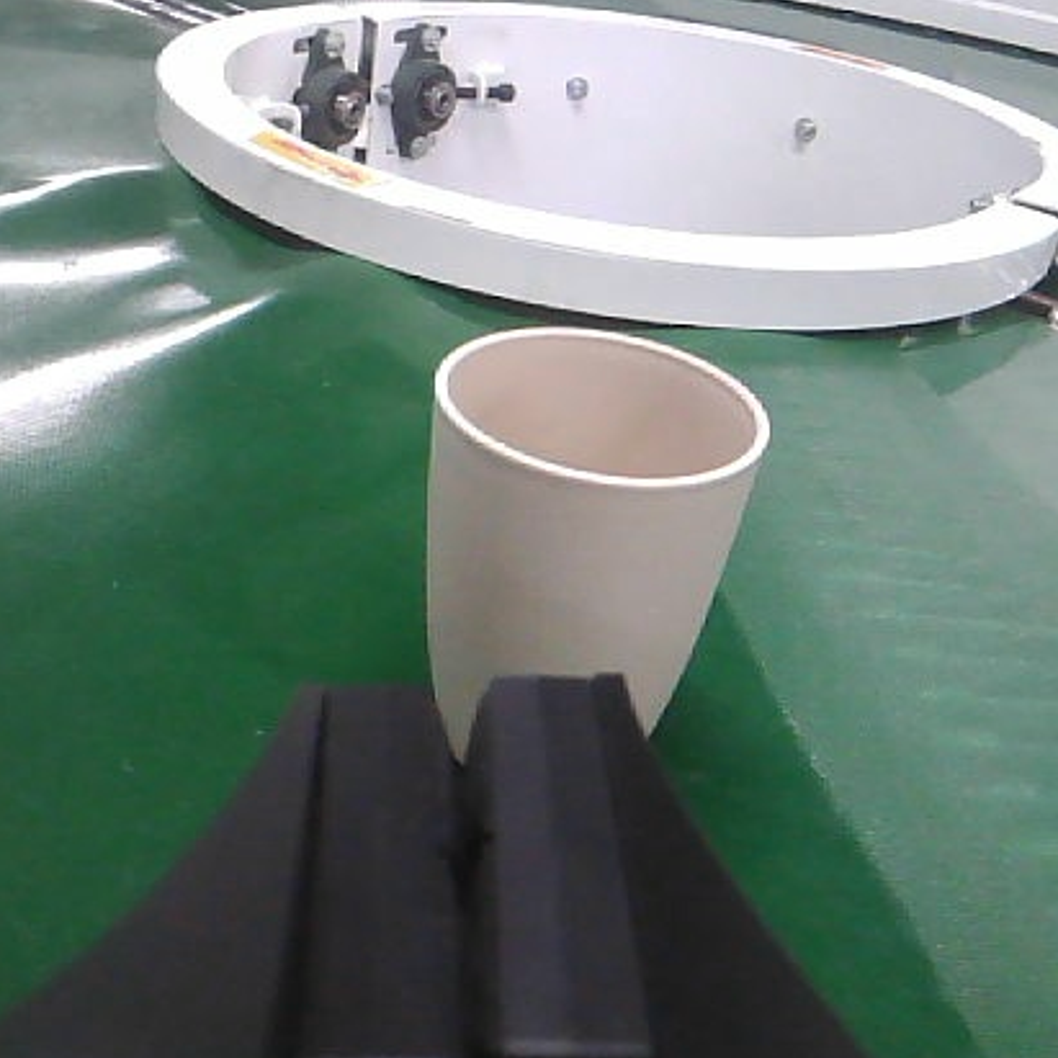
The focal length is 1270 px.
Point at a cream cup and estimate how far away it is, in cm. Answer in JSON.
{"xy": [593, 523], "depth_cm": 26.3}
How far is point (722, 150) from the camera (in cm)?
110.8
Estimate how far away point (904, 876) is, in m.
0.312
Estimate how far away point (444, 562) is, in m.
0.297
